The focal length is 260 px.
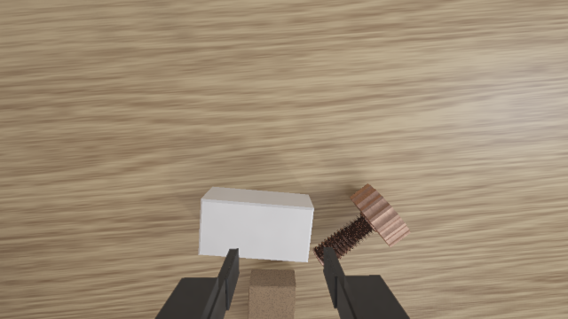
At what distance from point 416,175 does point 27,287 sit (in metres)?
0.36

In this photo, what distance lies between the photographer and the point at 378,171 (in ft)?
0.75

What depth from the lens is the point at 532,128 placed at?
0.23m

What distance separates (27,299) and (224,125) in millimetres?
240

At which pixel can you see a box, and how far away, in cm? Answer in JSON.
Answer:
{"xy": [272, 294], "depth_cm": 21.5}

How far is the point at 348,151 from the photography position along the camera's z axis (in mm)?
225

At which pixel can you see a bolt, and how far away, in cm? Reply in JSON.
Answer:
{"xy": [362, 226], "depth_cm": 20.3}

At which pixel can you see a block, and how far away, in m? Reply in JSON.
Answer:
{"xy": [256, 224], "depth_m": 0.193}

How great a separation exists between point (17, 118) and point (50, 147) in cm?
3.3

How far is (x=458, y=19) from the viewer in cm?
21.1

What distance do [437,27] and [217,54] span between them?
0.18 meters

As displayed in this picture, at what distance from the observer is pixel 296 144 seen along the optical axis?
223mm

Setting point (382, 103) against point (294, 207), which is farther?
point (382, 103)

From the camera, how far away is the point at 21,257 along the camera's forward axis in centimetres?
23.2

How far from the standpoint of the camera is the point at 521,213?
0.779ft

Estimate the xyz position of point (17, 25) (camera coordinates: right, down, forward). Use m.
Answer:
(-0.206, -0.104, 0.204)

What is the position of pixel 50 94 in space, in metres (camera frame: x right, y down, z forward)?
(-0.188, -0.052, 0.212)

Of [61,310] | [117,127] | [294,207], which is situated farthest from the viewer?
[61,310]

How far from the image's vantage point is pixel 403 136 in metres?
0.22

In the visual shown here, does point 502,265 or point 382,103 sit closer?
point 382,103
